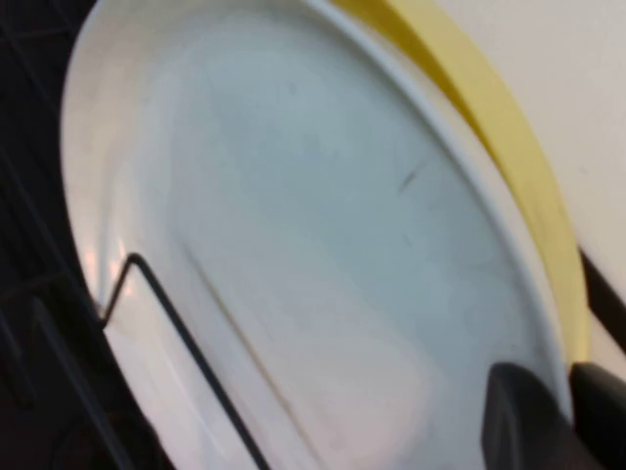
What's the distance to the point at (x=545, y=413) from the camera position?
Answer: By my estimate, the point at (x=545, y=413) is 92mm from the camera.
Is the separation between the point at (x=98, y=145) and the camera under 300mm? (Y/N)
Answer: Y
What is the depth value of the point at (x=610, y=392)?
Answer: Seen from the camera, the point at (x=610, y=392) lies at a depth of 98mm.
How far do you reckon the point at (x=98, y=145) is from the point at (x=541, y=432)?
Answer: Measured point to point, the point at (x=98, y=145) and the point at (x=541, y=432) are 160mm apart.
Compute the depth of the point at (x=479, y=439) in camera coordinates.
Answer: The picture puts the point at (x=479, y=439) at a depth of 132mm.
